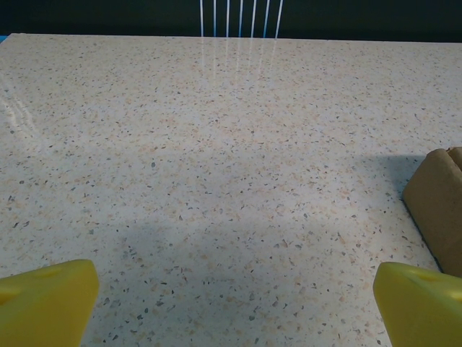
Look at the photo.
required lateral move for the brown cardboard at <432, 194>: Right
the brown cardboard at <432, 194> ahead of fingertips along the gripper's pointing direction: 0.092 metres
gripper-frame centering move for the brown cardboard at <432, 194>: 0.130 metres right / 0.024 metres down
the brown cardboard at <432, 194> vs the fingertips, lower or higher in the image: Higher
